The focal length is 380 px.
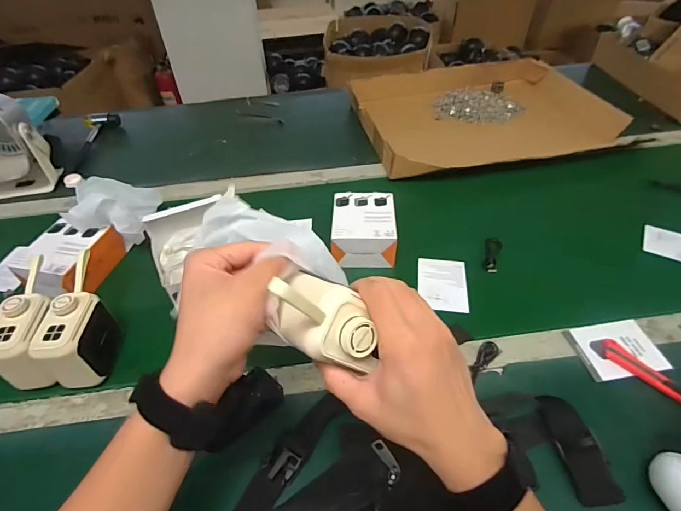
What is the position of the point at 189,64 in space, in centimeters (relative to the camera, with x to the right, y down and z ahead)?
(-90.1, -113.5, 224.6)

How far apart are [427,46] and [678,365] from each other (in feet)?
5.66

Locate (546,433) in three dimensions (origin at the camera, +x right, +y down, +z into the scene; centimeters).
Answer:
(21.7, 18.8, 40.7)

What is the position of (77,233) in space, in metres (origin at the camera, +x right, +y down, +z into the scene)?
(-0.414, -0.034, 0.590)

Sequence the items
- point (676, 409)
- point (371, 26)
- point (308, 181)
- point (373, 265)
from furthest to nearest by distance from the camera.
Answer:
point (371, 26), point (308, 181), point (373, 265), point (676, 409)

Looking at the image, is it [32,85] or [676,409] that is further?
[32,85]

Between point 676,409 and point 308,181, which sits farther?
point 308,181

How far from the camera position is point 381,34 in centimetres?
210.7

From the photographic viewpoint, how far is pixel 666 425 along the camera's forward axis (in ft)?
1.38

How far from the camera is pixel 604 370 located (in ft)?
1.53

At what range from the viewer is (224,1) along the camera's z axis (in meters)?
2.17

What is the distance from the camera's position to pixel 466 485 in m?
0.23

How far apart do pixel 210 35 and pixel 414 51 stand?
122.9cm

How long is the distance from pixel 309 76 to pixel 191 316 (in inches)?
92.08

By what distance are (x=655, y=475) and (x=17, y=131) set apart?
1052 millimetres

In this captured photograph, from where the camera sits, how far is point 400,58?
1795mm

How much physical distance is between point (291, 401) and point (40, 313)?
1.041ft

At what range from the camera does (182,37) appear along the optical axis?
2169 mm

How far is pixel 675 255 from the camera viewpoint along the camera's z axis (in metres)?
0.62

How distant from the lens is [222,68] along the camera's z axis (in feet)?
7.59

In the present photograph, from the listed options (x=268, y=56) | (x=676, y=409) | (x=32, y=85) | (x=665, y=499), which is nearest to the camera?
(x=665, y=499)

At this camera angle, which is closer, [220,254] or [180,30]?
[220,254]

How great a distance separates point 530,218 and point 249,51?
2216 mm
